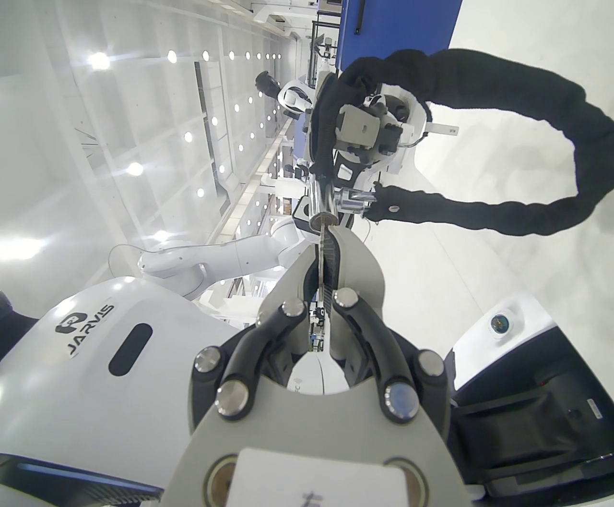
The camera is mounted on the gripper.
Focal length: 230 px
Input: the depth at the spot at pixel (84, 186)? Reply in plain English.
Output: Its depth is about 279.7 centimeters.
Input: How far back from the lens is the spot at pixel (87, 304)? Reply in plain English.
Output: Around 28.9 centimeters.
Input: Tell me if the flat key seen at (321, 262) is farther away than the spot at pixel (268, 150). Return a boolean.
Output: false
